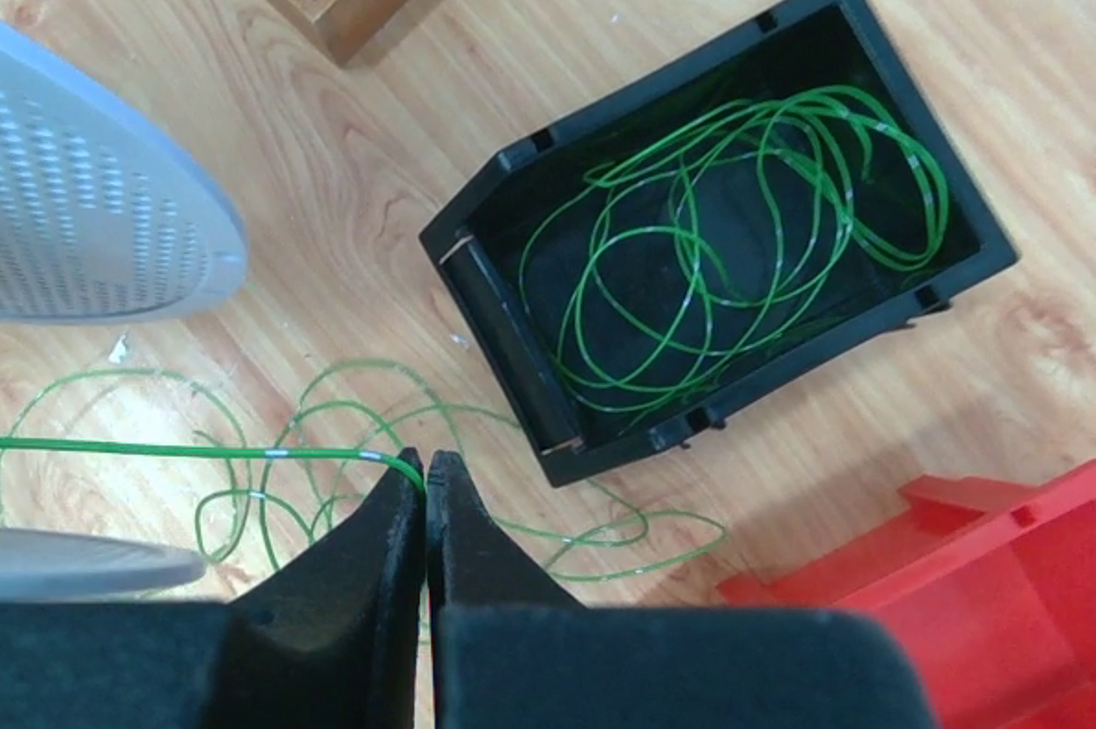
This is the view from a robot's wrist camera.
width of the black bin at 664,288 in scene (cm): 12
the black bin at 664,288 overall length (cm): 18
